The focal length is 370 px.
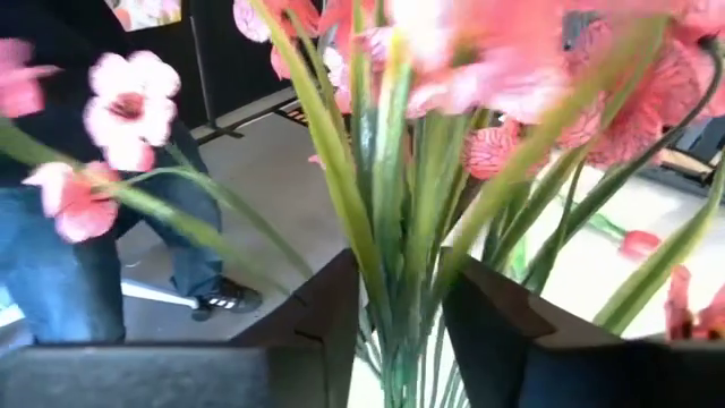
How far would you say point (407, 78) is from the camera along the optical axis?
0.079 m

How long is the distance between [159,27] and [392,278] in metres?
2.128

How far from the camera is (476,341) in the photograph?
7.6cm

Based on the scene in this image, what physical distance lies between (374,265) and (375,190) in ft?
0.064

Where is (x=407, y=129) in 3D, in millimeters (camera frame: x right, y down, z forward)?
(10, -16, 83)

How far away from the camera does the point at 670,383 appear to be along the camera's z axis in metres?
0.035

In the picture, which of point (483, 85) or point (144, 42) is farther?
point (144, 42)

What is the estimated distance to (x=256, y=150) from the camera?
7.378ft

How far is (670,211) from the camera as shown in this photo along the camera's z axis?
0.634 metres

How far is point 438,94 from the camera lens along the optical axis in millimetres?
79

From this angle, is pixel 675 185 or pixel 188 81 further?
pixel 188 81

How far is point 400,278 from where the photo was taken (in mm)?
94

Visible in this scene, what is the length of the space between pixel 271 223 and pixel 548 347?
179.7 cm

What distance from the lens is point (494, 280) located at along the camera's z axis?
3.10 inches

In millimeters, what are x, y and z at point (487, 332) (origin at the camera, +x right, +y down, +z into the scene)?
(24, 25, 70)

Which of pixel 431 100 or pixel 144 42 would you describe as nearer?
pixel 431 100

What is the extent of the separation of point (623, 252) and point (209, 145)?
219.4 cm
